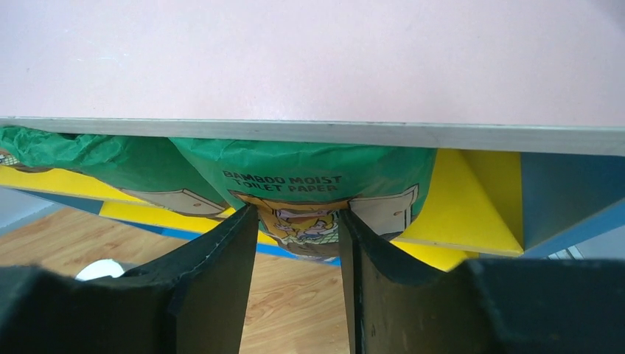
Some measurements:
**Give me the direct distance from the green-wrapped roll @ (317, 177) to the spot at (41, 105). Report lengths in cm.**
about 11.4 cm

**Which is the far one, the spot at (177, 172) or the spot at (141, 40)?**
the spot at (177, 172)

**how far past the green-wrapped roll @ (317, 177) is the spot at (41, 105), depth-wise
Report lengths in cm.**
about 2.3 cm

**Which one's nearer, the spot at (220, 112) or the spot at (145, 32)?**
the spot at (220, 112)

